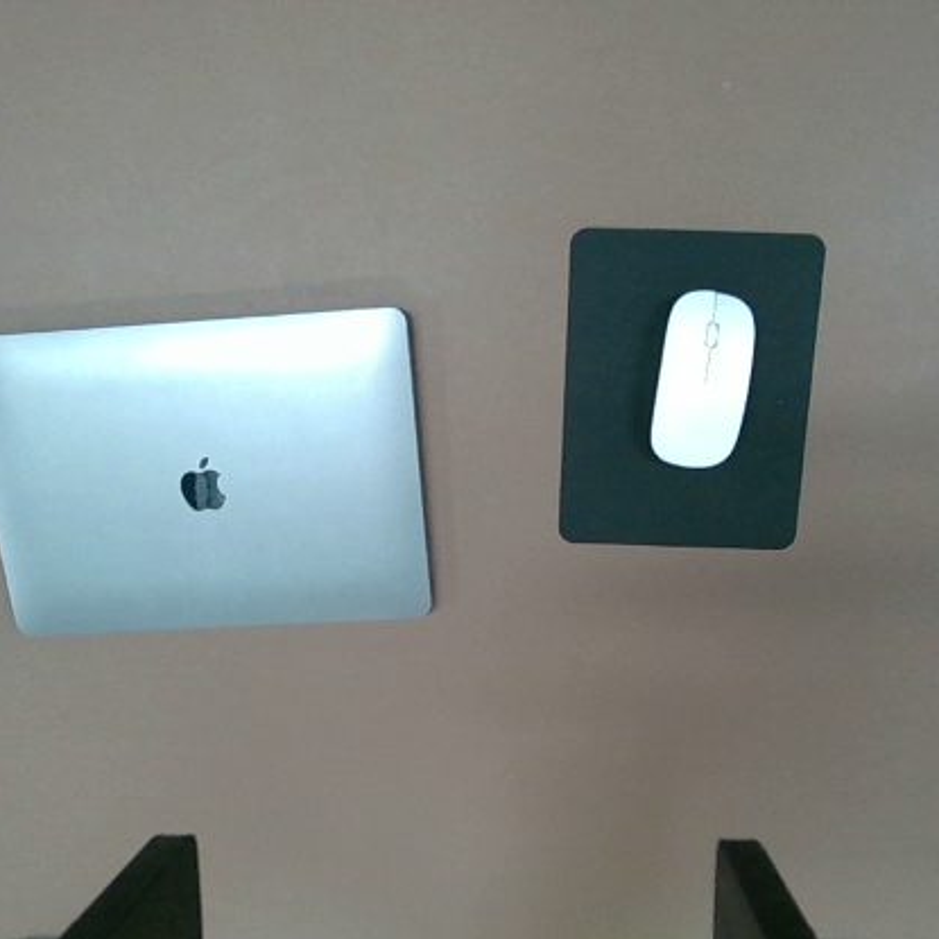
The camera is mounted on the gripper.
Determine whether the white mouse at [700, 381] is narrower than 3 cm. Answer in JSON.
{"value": false}
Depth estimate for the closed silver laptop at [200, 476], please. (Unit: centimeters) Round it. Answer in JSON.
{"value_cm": 60}
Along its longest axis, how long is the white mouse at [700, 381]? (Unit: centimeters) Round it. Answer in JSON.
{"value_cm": 11}
